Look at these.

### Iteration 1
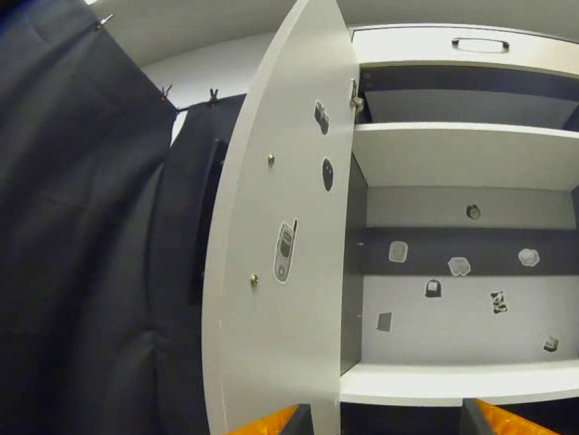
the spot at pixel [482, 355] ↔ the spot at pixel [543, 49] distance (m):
0.786

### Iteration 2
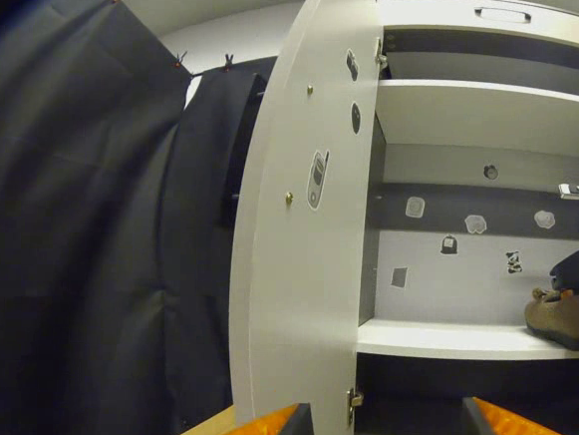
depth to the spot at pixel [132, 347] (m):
0.851
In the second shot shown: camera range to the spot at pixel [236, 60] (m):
1.393

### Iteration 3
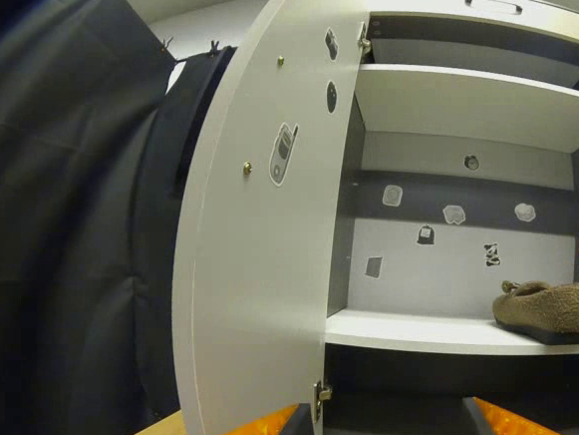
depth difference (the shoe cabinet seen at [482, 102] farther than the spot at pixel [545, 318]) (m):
0.208
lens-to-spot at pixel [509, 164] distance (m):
0.585
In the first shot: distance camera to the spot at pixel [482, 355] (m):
0.517
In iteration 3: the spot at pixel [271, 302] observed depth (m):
0.239
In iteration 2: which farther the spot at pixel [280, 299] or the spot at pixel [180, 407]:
spot at pixel [180, 407]
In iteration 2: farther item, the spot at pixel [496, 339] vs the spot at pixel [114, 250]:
spot at pixel [114, 250]
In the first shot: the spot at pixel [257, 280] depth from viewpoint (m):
0.221
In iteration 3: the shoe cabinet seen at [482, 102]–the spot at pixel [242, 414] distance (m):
0.640
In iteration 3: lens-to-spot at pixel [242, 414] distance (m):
0.176
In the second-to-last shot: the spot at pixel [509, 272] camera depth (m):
0.544
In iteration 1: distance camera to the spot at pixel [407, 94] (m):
0.642
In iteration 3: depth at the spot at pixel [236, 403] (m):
0.173
